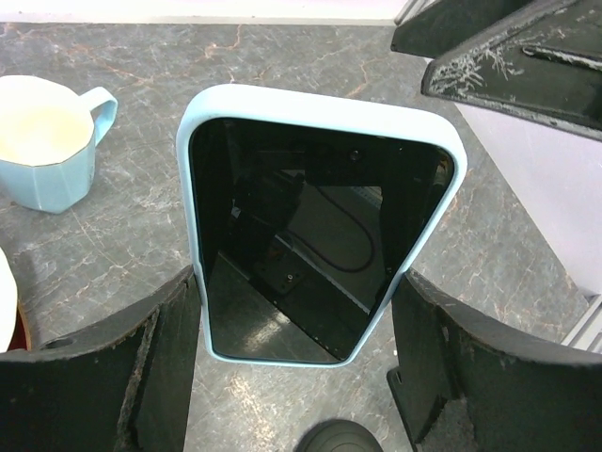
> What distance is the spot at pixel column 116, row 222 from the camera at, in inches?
15.2 in, roughly.
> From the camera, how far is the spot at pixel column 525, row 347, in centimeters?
It's about 6.7 cm away.
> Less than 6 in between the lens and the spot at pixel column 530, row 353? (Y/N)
Y
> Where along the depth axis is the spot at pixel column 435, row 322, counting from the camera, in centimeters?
Roughly 9.7 cm.
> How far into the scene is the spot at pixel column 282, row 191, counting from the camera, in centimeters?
10.7 cm or so.
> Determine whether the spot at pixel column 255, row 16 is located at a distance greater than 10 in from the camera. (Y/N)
Y
